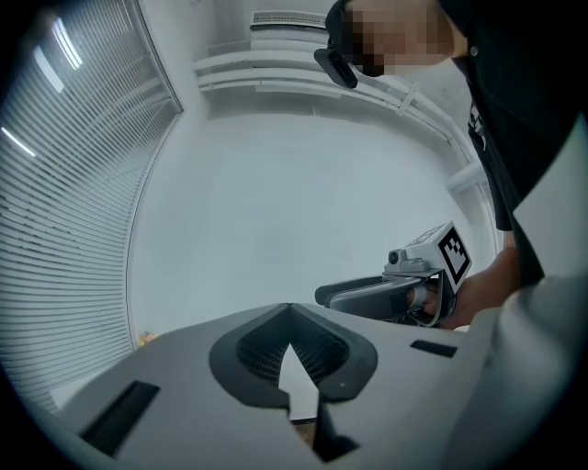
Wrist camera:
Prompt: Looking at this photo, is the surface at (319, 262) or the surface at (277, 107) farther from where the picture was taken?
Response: The surface at (277, 107).

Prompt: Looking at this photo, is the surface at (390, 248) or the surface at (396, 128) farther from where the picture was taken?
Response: The surface at (396, 128).

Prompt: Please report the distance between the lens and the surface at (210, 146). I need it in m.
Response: About 1.016 meters.

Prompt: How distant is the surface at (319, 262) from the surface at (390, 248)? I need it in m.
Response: About 0.644 meters.

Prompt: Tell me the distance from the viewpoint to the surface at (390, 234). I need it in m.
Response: About 1.043 meters.

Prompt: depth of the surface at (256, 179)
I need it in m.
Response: About 0.993 meters.

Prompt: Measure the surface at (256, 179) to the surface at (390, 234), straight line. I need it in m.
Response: About 1.182 meters.

